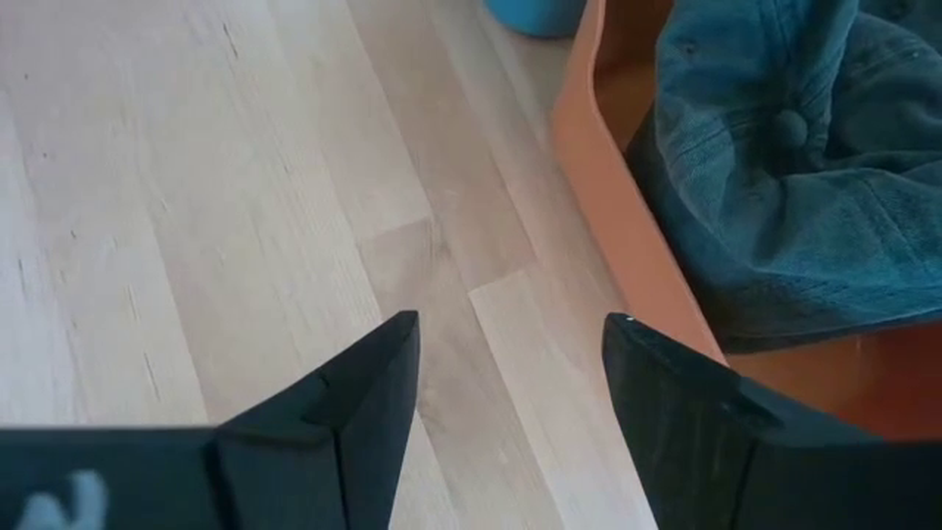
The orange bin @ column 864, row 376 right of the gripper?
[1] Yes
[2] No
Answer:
1
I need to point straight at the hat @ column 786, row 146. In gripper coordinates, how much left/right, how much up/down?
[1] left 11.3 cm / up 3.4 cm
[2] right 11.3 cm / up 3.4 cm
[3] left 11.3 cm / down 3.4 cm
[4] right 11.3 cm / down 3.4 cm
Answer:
2
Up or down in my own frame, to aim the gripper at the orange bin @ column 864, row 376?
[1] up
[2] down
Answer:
2
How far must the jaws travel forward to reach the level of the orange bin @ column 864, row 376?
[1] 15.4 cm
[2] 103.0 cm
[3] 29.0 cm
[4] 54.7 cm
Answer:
1
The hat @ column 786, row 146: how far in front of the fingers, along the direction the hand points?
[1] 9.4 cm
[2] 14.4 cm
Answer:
1
